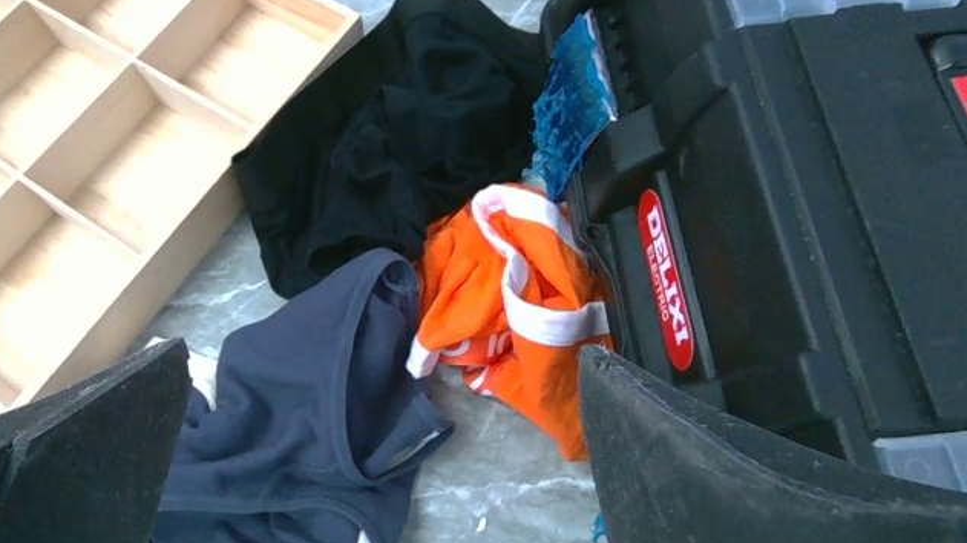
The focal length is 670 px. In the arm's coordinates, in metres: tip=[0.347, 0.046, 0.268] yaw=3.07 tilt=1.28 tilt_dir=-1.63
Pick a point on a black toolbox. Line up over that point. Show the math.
Black toolbox: pixel (803, 201)
Where the gripper would land: (421, 487)
Error right in the image ~ 0.133 m
Error up in the image ~ 0.066 m
Image right, in the arm's axes = (cos(yaw), sin(yaw)) = (cos(3.07), sin(3.07)) = (-0.997, 0.072)
Image up, in the arm's axes = (-sin(yaw), cos(yaw)) = (-0.072, -0.997)
Move = error right * image right + error up * image up = 0.133 * (-0.997, 0.072) + 0.066 * (-0.072, -0.997) = (-0.137, -0.056) m
Goal = tip + move = (0.347, 0.046) + (-0.137, -0.056) = (0.210, -0.010) m
Length of the move = sqrt((-0.137)**2 + (-0.056)**2) = 0.148 m
Lined up to begin with (within 0.02 m)? 0.148 >= 0.02, so no
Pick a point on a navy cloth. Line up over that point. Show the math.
Navy cloth: pixel (298, 459)
Where the gripper would land: (421, 487)
Error right in the image ~ -0.063 m
Error up in the image ~ 0.010 m
Image right, in the arm's axes = (cos(yaw), sin(yaw)) = (cos(3.07), sin(3.07)) = (-0.997, 0.072)
Image up, in the arm's axes = (-sin(yaw), cos(yaw)) = (-0.072, -0.997)
Move = error right * image right + error up * image up = -0.063 * (-0.997, 0.072) + 0.010 * (-0.072, -0.997) = (0.062, -0.015) m
Goal = tip + move = (0.347, 0.046) + (0.062, -0.015) = (0.409, 0.031) m
Length of the move = sqrt(0.062**2 + (-0.015)**2) = 0.064 m
Lined up to begin with (within 0.02 m)? 0.064 >= 0.02, so no
